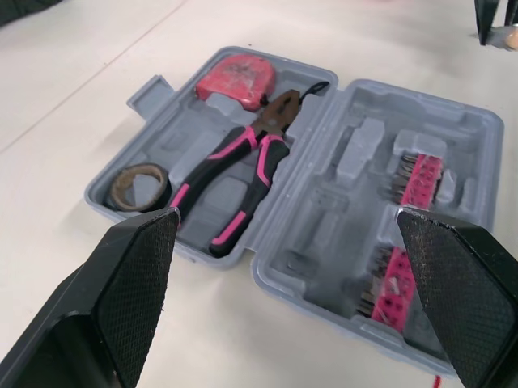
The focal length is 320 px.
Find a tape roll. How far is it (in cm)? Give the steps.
Pixel: (123, 182)
Edge pixels: (109, 194), (169, 182)
Apparent span = sqrt((169 - 109)^2 + (194 - 182)^2) = 61 px
Actual span ≈ 4.3 cm
Distance = focal length * actual span / apparent span = 320 * 4.3 / 61 = 22.6 cm
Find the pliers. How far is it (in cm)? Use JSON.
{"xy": [263, 135], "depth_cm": 25.0}
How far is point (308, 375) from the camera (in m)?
0.167
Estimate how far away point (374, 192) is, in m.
0.221
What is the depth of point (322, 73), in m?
0.281
